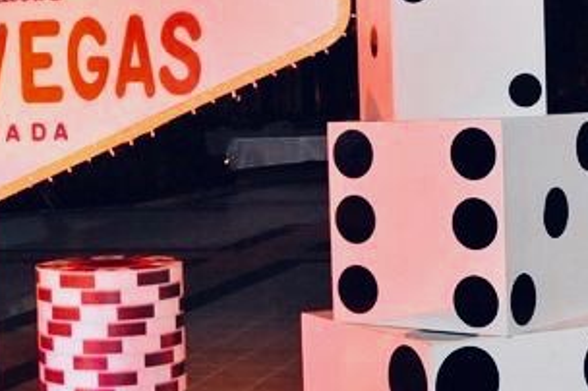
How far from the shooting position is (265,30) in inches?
159

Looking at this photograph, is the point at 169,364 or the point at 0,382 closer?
the point at 169,364

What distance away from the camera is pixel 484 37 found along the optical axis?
4.04 m

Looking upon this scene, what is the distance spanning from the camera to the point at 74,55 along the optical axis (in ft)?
13.4

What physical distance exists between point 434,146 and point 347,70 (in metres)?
29.8

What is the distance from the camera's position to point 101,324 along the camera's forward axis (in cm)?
406

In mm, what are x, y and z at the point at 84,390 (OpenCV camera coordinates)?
(-632, 586, 4072)

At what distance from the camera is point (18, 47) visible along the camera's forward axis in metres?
4.10

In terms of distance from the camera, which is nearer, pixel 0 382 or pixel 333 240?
pixel 333 240

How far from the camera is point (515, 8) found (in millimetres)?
4066

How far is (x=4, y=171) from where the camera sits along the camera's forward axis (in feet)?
13.5

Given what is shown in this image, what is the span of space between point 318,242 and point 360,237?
9012 mm

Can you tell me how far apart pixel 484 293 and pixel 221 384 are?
3.27 meters

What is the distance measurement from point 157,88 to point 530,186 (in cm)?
113

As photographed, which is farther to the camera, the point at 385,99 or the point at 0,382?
the point at 0,382

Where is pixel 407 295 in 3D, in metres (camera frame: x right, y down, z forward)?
(0.33, 0.29, 4.03)

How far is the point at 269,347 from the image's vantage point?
7942mm

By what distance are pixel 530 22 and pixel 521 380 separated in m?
1.05

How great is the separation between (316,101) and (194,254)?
2184 cm

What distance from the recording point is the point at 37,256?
1299 centimetres

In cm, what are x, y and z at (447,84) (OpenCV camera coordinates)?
(45, -33, 402)
